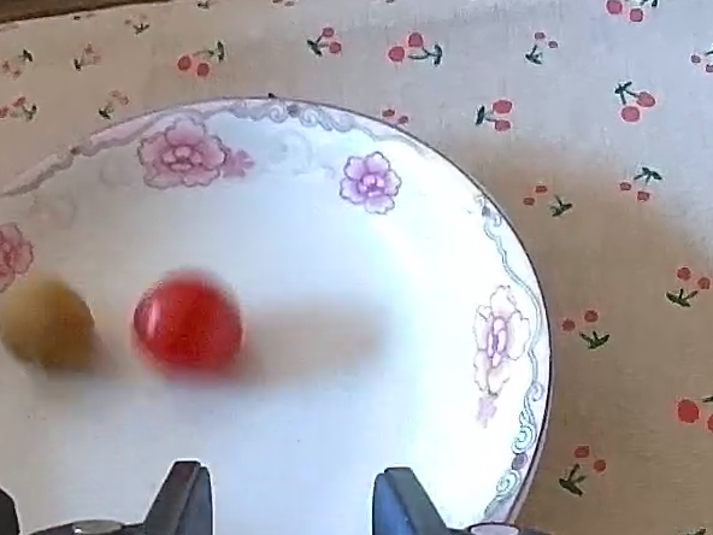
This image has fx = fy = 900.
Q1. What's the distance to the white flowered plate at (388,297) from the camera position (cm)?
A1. 23.9

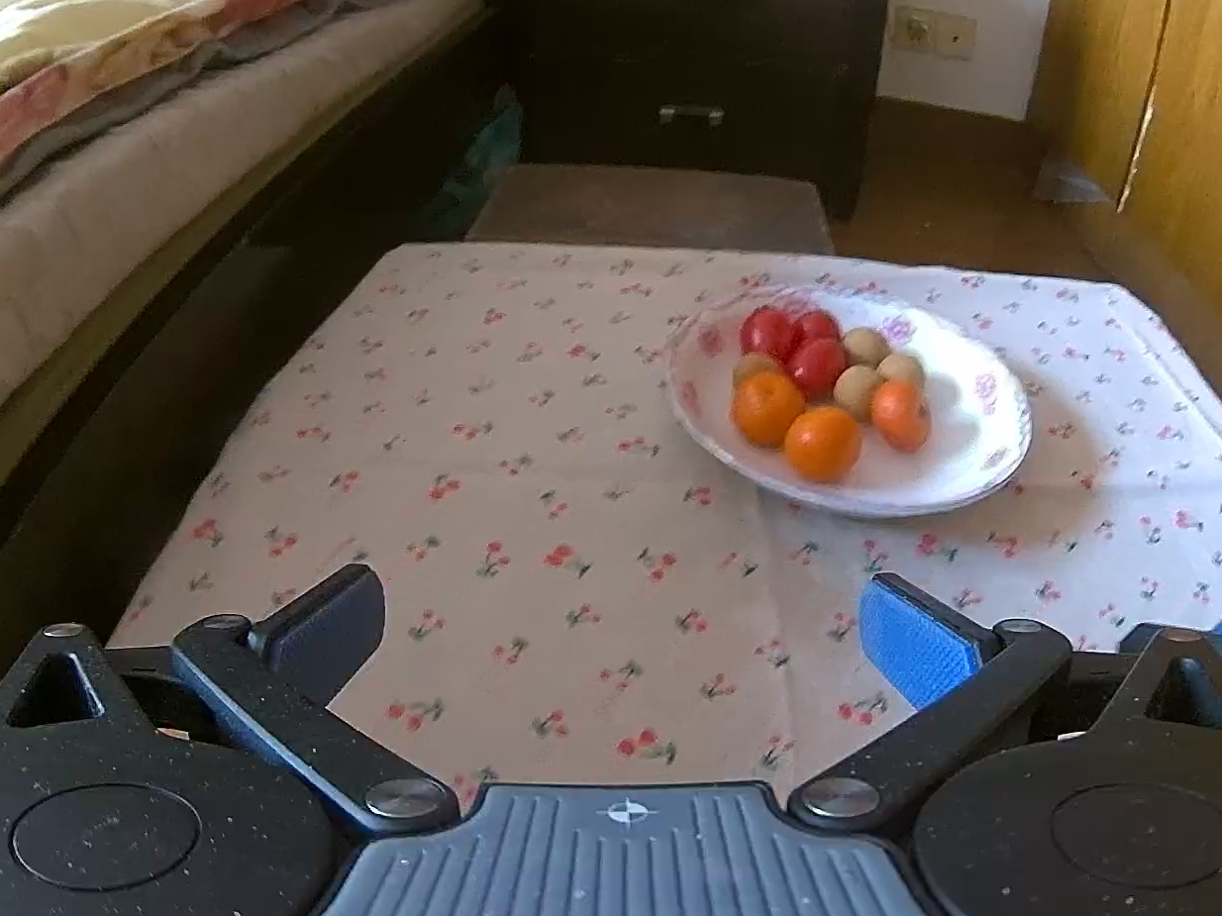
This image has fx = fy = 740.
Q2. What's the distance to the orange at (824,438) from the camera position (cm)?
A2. 30.8

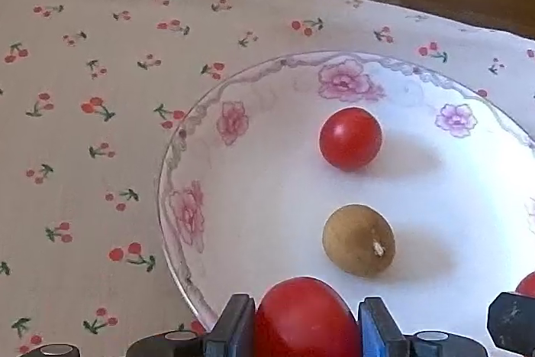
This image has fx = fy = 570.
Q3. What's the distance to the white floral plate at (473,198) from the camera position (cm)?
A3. 26.8

